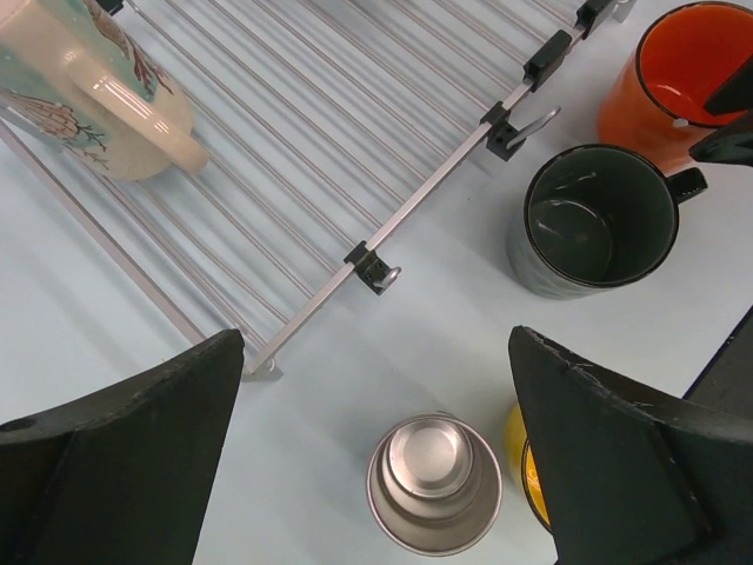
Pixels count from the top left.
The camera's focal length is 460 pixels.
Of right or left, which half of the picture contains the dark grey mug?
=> right
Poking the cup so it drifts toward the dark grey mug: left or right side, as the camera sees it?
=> left
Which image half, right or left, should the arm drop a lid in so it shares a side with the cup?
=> left
